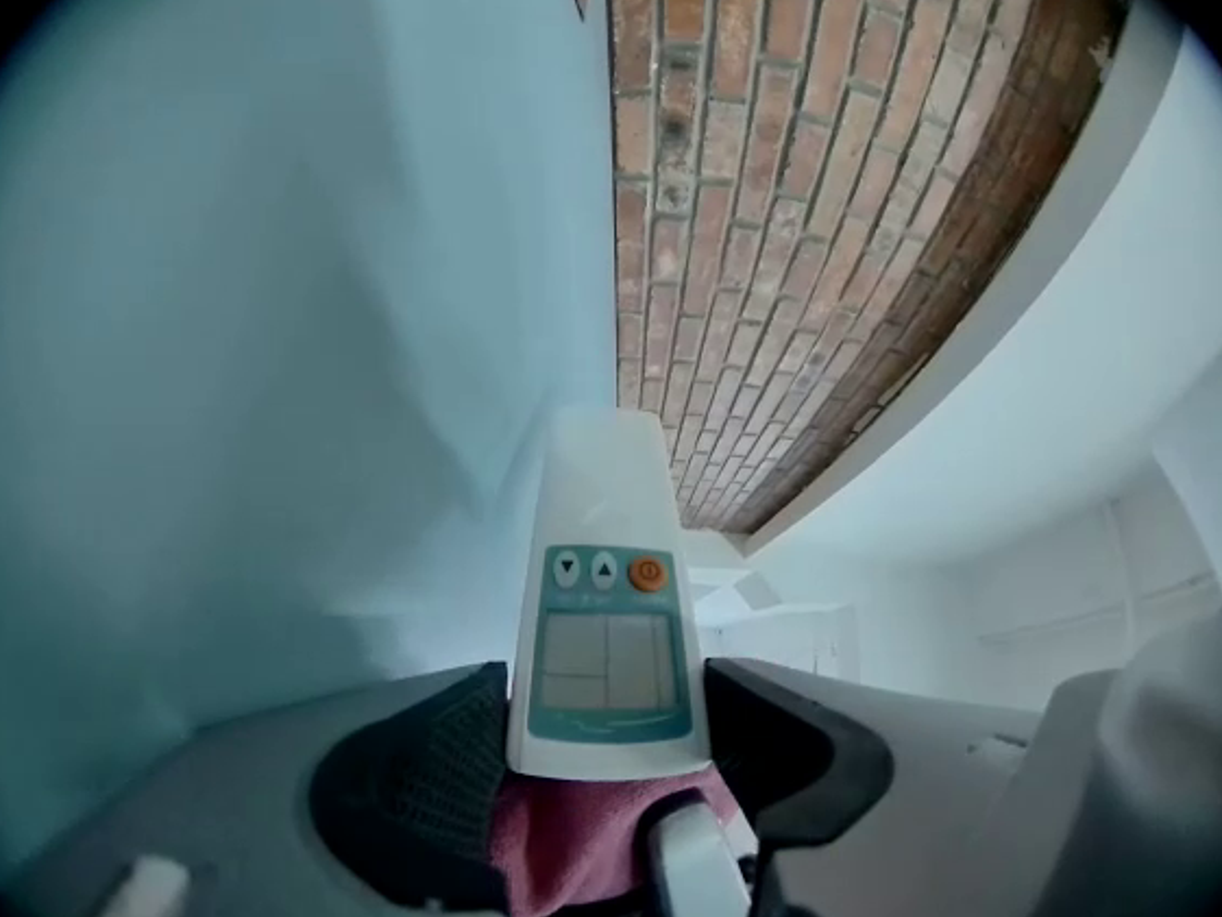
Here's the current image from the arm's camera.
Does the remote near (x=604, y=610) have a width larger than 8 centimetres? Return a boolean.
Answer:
false
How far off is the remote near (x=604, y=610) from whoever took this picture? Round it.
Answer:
9 centimetres
